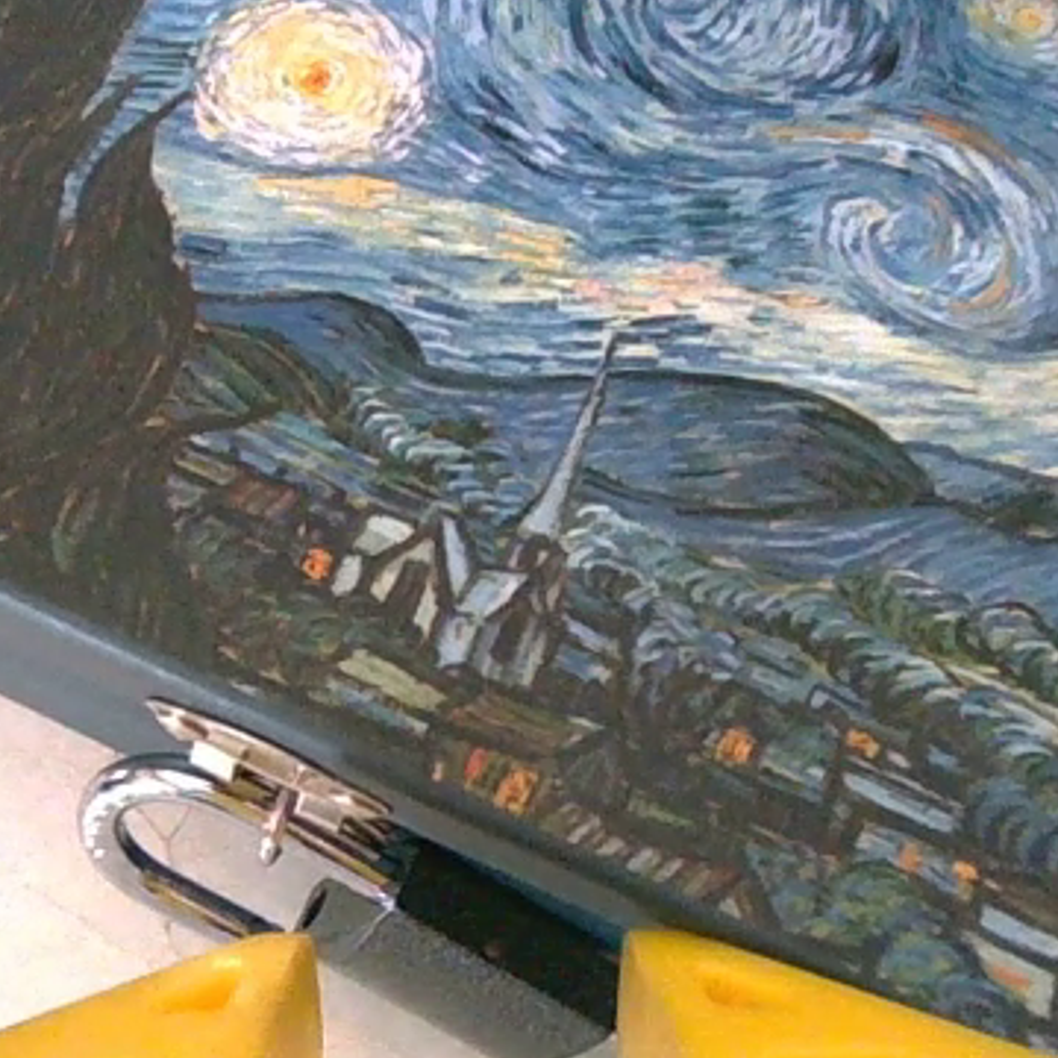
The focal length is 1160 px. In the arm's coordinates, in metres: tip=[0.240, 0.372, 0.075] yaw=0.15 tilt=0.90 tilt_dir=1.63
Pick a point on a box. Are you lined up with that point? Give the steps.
Box: pixel (700, 292)
Going straight down, the gripper lands at: (447, 1012)
Error right in the image ≈ 0.021 m
Error up in the image ≈ 0.060 m
Image right, in the arm's axes = (cos(yaw), sin(yaw)) = (cos(0.15), sin(0.15)) = (0.989, 0.149)
Image up, in the arm's axes = (-sin(yaw), cos(yaw)) = (-0.149, 0.989)
Move = error right * image right + error up * image up = 0.021 * (0.989, 0.149) + 0.060 * (-0.149, 0.989) = (0.012, 0.062) m
Goal = tip + move = (0.240, 0.372) + (0.012, 0.062) = (0.252, 0.434) m
Length of the move = sqrt(0.012^2 + 0.062^2) = 0.063 m
Lined up (within 0.02 m)? 0.063 >= 0.02, so no
